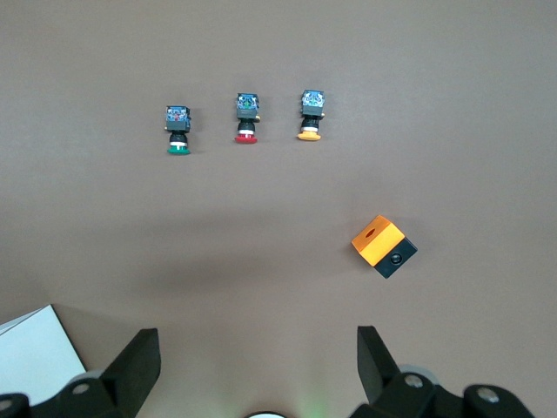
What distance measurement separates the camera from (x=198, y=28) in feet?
1.840

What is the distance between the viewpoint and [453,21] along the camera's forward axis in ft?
1.807

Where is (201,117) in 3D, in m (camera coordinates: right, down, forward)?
(-0.138, -0.163, 0.586)

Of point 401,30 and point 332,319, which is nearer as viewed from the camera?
point 401,30

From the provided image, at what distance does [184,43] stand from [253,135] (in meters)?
0.195

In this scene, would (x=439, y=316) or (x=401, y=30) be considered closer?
(x=401, y=30)

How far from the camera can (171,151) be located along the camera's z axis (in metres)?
0.571

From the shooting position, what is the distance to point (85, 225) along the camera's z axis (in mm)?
624

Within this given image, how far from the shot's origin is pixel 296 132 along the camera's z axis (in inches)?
23.16

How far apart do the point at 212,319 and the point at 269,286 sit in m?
0.129

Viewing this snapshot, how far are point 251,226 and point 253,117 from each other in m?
0.194

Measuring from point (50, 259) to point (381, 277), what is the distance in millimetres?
628

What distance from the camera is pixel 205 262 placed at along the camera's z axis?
631 mm

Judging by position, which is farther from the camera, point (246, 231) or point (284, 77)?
point (246, 231)

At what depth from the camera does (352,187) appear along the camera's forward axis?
23.71 inches

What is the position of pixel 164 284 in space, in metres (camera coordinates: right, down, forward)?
(-0.222, 0.141, 0.640)

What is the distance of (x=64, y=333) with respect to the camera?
65.3 cm

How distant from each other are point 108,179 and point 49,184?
11.2cm

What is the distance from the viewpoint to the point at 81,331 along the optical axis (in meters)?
0.660

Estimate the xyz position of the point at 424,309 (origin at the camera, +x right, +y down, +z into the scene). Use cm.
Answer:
(27.4, 18.9, 63.9)

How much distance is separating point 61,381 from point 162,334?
0.606 ft

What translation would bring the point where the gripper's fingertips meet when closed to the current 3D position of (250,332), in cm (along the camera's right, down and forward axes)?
(-4.8, 17.7, 49.1)

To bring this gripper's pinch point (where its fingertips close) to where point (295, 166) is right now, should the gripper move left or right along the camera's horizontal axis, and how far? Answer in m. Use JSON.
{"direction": "right", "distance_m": 0.037}

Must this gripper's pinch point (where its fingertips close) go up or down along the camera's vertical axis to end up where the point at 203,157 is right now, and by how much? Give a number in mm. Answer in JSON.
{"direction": "up", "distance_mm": 154}

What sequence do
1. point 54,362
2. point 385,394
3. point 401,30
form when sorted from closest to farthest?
point 385,394 < point 401,30 < point 54,362

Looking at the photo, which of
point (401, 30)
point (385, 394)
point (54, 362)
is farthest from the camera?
point (54, 362)

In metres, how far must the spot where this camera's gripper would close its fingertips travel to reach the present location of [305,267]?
0.472
